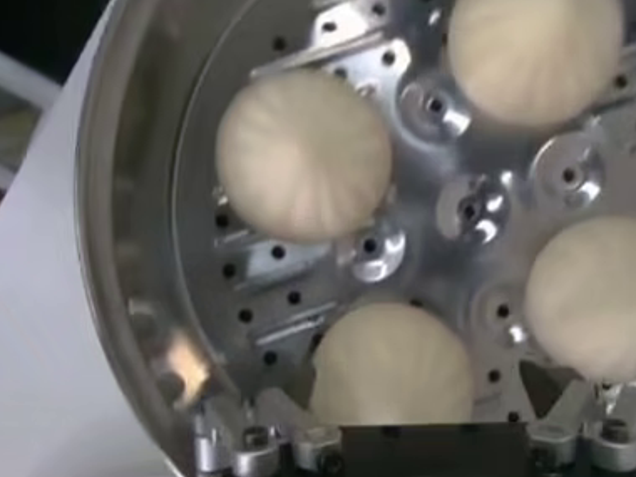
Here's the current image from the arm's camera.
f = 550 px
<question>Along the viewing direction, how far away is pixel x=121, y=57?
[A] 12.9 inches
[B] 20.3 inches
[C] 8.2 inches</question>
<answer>C</answer>
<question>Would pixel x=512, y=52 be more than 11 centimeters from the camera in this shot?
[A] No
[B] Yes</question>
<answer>B</answer>
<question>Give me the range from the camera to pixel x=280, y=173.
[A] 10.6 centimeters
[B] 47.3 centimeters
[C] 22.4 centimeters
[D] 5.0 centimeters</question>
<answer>C</answer>
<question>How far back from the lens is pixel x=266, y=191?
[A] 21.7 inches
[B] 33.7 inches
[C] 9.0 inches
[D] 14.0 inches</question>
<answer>C</answer>
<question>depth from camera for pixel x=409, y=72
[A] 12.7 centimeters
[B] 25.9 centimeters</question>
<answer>B</answer>
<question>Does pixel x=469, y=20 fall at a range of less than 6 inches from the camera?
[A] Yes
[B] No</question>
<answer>B</answer>
